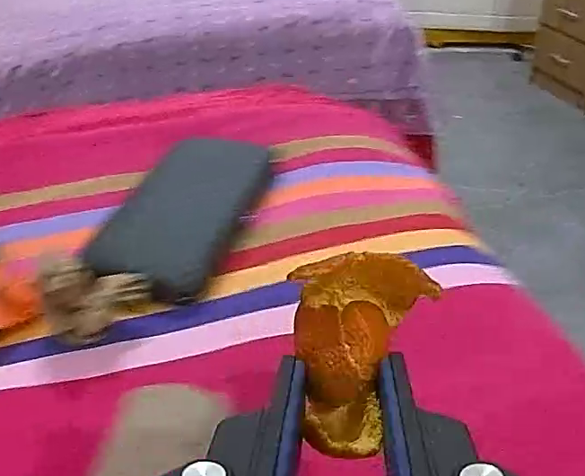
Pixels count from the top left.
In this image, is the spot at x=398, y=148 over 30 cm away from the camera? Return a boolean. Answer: true
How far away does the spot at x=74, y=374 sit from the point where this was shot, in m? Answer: 0.244 m
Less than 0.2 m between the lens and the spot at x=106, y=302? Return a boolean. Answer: false
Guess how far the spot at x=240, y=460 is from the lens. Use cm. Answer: 8.5 cm
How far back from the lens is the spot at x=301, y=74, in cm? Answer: 101.8 cm
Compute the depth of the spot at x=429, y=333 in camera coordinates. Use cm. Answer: 26.5 cm
